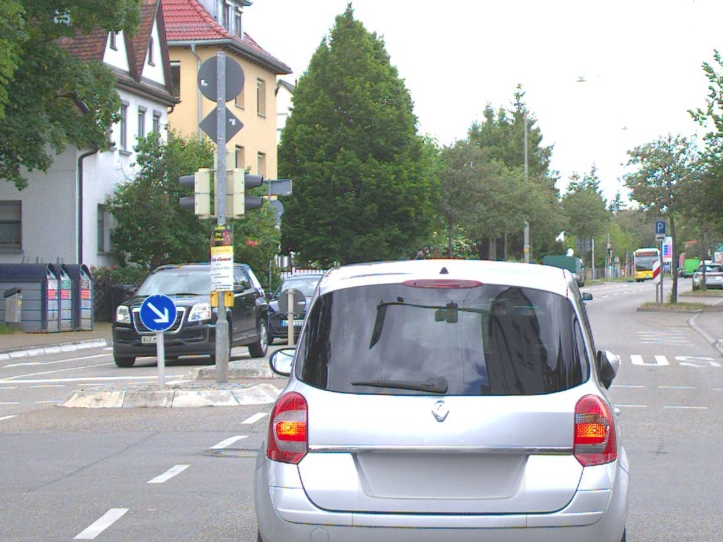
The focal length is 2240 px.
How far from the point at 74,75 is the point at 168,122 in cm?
1629

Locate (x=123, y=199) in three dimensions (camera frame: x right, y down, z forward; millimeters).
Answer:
(-6852, -2049, 64557)

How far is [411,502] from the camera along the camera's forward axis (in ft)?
30.4

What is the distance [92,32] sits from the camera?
53717mm

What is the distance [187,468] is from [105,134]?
4146 cm

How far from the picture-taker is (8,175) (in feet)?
206

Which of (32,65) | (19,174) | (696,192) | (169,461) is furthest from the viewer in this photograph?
(696,192)

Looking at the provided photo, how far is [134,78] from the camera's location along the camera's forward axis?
58804 millimetres

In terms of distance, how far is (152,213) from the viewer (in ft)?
210

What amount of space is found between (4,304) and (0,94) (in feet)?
31.5

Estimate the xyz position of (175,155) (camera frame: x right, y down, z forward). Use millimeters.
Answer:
(-5275, -3265, 63957)

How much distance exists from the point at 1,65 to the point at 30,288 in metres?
6.85

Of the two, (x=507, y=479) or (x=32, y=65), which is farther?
(x=32, y=65)

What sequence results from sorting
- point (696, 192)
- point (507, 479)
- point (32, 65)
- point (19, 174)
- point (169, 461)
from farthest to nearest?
point (696, 192) → point (19, 174) → point (32, 65) → point (169, 461) → point (507, 479)

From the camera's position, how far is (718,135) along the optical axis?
240 ft

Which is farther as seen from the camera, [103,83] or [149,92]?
[149,92]

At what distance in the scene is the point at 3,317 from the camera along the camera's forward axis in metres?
56.6

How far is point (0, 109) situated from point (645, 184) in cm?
2832

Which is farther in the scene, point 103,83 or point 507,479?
point 103,83

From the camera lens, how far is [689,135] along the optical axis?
72.4 metres

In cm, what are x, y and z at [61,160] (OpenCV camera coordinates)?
(-700, -257, 5264)

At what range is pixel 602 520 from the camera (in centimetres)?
918

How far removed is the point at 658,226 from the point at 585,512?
210 ft
